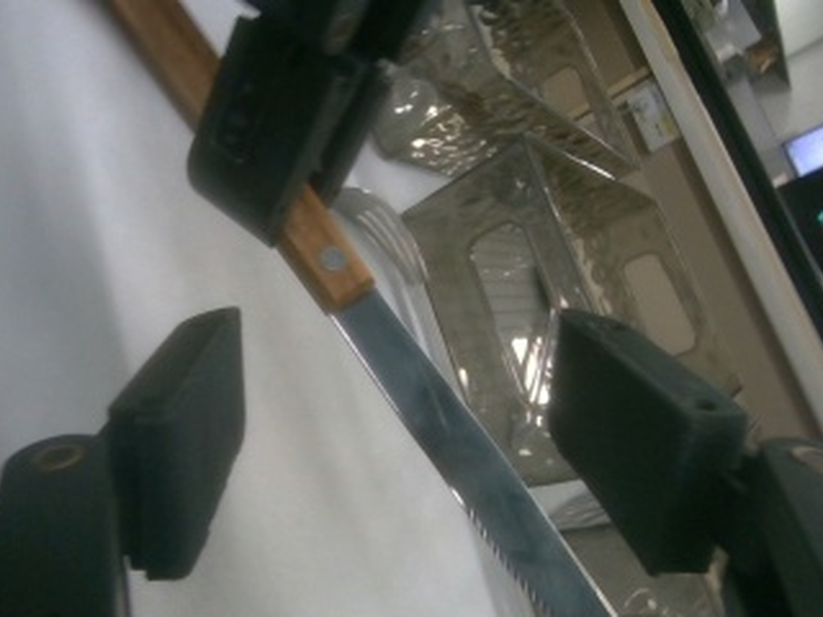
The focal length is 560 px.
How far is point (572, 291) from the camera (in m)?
0.233
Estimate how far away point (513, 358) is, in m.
0.254
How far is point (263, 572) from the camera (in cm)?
16.6
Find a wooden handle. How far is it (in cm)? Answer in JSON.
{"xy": [317, 253], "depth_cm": 12.3}
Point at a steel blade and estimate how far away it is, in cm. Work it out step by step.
Location: (518, 533)
Edges: (447, 480), (496, 446)
Apparent span = √((496 - 447)² + (480 - 446)²) = 60 px
Actual span ≈ 1.0 cm
Depth = focal length · actual span / apparent span = 560 · 1.0 / 60 = 9.3 cm
